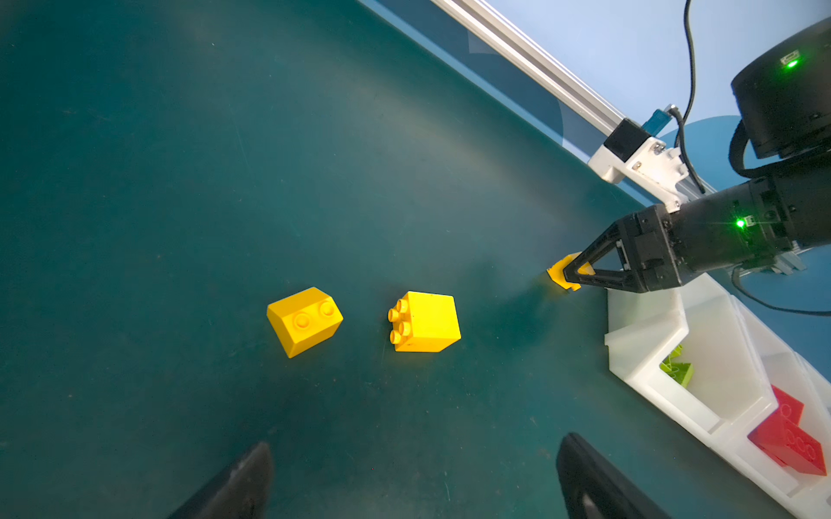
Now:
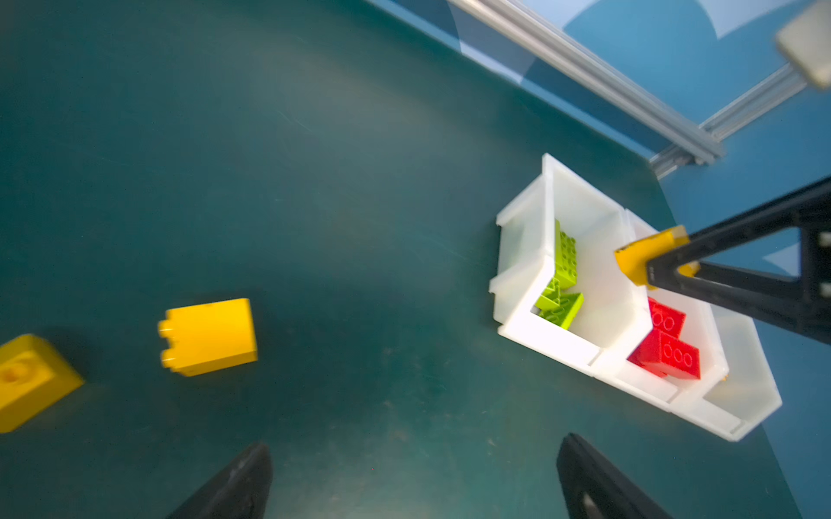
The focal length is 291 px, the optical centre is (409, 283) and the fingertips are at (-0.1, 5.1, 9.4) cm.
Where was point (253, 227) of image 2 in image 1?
[431, 247]
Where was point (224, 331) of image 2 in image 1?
[441, 317]
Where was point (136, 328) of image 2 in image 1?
[360, 303]
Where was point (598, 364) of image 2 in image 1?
[718, 434]
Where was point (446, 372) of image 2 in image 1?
[576, 406]
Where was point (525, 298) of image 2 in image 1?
[656, 352]
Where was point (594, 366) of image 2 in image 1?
[714, 435]
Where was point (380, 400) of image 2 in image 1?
[527, 415]
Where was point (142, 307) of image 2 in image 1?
[365, 289]
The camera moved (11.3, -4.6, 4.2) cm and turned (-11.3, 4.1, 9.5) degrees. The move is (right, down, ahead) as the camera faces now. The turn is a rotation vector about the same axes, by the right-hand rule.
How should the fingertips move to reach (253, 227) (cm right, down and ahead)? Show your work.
Match in image 1: (431, 247)
Lens distortion: small
Corrected for the turn = (431, 247) rotated by (11.3, -4.1, -9.5) degrees = (399, 185)
Disparity in x = 399 - 253 = 146 px
Pixels from centre = 399 - 409 = -10 px
Depth = (focal length * move right - pixels from centre * move ahead) / disparity = (291 * 11.3 - (-10) * 4.2) / 146 = (3288.3 - (-42)) / 146 = 3330.3 / 146 = 22.8 cm
Right of the camera ≈ -12.2 cm
Down from the camera ≈ -4.1 cm
Offset = (right, down, depth) - fingertips = (-12.2, -4.1, 22.8) - (-0.1, 5.1, 9.4) = (-12.1, -9.2, 13.4) cm
Would the fingertips close on that exact spot? no
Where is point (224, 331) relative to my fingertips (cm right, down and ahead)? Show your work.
Match in image 1: (441, 317)
Lens distortion: small
Corrected for the turn = (441, 317) rotated by (11.3, -4.1, -9.5) degrees = (420, 256)
Disparity in x = 420 - 224 = 196 px
Pixels from centre = 420 - 409 = 11 px
Depth = (focal length * move right - pixels from centre * move ahead) / disparity = (291 * 11.3 - 11 * 4.2) / 196 = (3288.3 - 46.2) / 196 = 3242.1 / 196 = 16.5 cm
Right of the camera ≈ -10.5 cm
Down from the camera ≈ 2.5 cm
Offset = (right, down, depth) - fingertips = (-10.5, 2.5, 16.5) - (-0.1, 5.1, 9.4) = (-10.4, -2.6, 7.1) cm
Would the fingertips close on that exact spot? no
